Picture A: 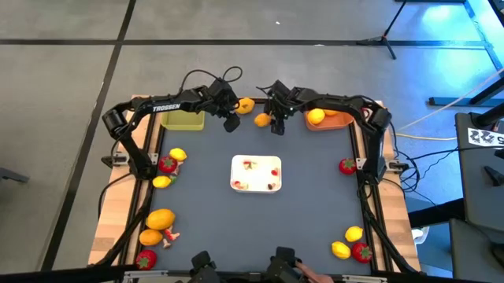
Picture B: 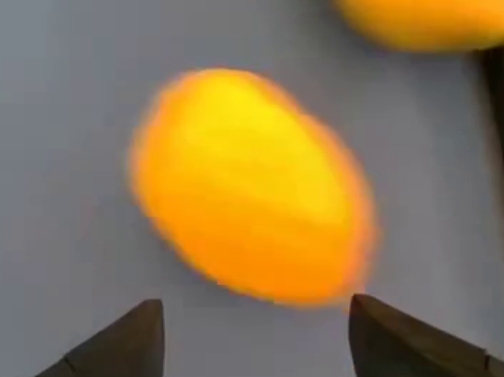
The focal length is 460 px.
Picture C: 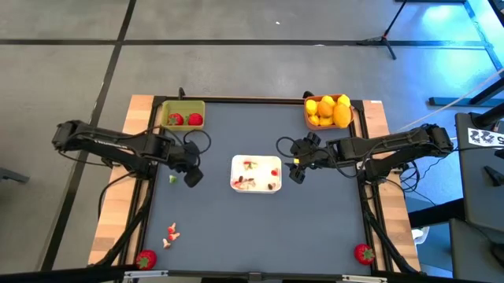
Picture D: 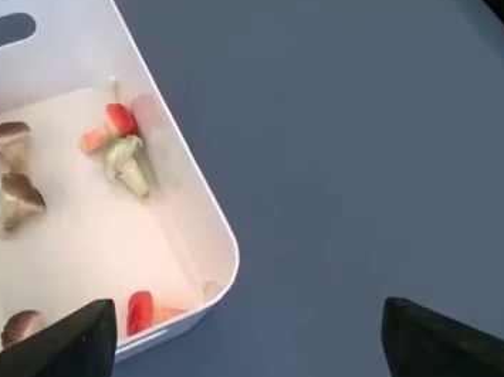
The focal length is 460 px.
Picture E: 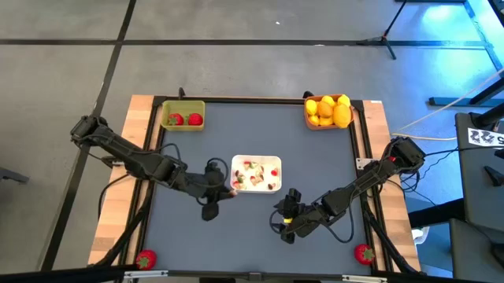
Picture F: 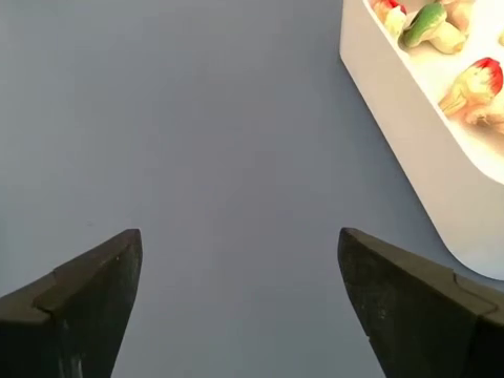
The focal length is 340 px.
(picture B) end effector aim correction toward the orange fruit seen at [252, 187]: 0.1 inches to the right, then 1.1 inches up
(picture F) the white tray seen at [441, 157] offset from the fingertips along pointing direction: 1.9 inches
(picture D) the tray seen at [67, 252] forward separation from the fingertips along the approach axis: 6.1 inches
